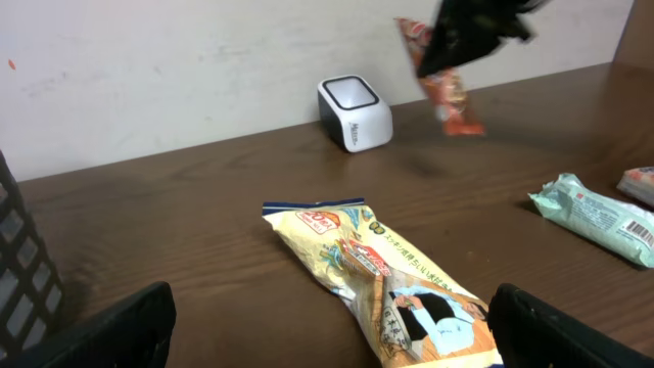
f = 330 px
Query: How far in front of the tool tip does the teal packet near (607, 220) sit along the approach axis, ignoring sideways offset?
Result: 7.4 inches
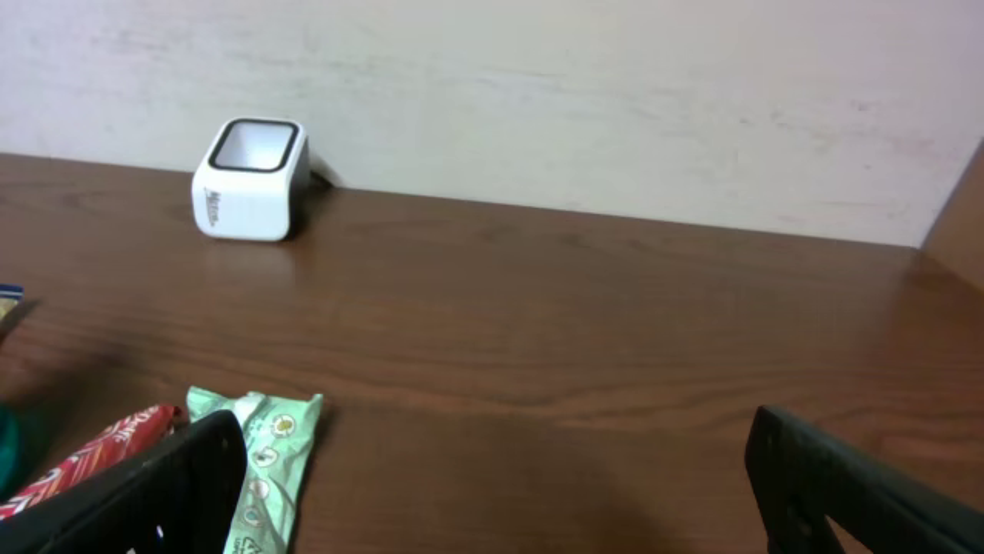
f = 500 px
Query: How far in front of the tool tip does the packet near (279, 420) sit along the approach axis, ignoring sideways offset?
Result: 5.2 inches
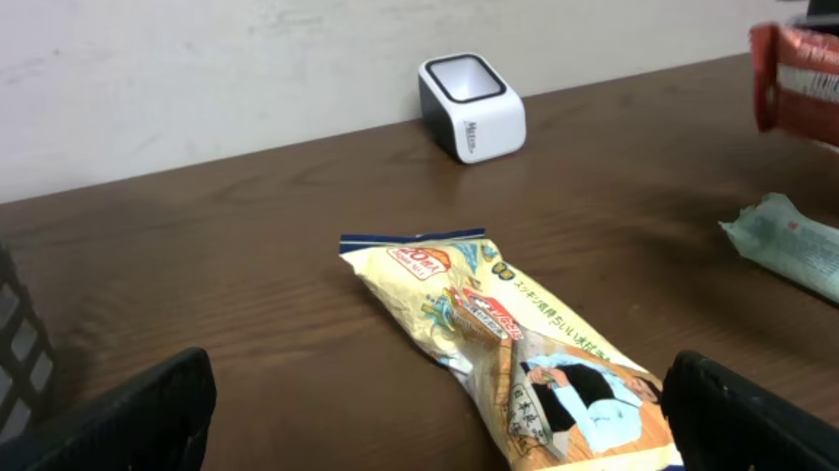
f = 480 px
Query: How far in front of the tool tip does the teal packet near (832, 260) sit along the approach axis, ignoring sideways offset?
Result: 7.4 inches
